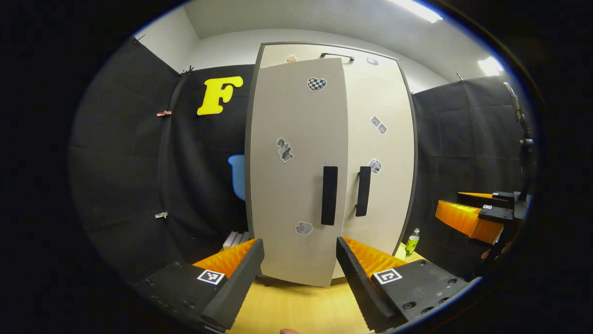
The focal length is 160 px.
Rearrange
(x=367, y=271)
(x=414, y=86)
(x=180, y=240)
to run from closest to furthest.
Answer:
(x=367, y=271) < (x=180, y=240) < (x=414, y=86)

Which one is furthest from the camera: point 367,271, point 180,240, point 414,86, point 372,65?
point 414,86

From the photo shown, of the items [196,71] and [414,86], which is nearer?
[196,71]

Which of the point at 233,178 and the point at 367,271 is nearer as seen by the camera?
the point at 367,271

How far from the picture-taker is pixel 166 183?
757mm

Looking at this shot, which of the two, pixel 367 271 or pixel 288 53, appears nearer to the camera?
pixel 367 271

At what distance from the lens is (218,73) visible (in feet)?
2.824

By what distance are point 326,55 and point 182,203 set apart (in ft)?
3.989

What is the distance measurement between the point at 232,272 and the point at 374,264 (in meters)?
0.110

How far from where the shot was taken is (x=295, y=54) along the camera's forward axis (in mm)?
407

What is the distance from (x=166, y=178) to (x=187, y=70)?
982 mm

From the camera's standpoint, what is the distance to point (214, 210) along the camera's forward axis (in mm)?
919

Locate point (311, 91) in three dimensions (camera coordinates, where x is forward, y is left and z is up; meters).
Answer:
(0.274, -0.030, 0.169)

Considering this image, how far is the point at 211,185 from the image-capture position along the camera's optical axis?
911mm

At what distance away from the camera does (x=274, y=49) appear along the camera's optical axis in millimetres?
408

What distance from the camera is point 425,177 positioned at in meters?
0.927

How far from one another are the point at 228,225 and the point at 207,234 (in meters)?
0.205

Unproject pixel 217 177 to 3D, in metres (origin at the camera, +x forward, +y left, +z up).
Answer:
(0.920, 0.512, -0.074)

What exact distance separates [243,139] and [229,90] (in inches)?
16.89

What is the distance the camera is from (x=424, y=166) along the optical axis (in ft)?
3.112

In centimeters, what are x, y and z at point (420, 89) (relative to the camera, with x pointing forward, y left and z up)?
(105.7, -131.0, 92.8)

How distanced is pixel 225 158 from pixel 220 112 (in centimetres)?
35.7

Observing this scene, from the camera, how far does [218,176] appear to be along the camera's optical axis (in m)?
0.923
